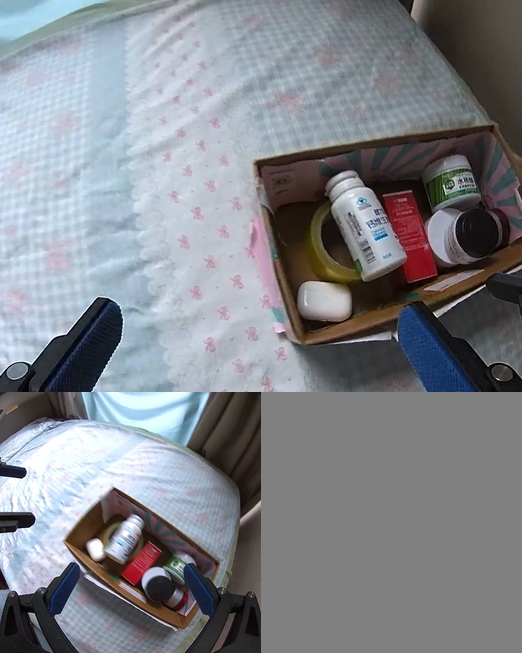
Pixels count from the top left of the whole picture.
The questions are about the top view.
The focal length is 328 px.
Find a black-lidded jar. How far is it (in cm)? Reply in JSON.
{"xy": [471, 234], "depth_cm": 30.7}
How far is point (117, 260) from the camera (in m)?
0.396
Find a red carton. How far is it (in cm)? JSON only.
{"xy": [410, 230], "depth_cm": 36.1}
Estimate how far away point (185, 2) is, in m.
0.564
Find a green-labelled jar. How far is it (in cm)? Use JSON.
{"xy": [449, 183], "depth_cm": 36.3}
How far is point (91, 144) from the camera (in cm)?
44.8
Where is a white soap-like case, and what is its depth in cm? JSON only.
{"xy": [324, 302], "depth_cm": 33.1}
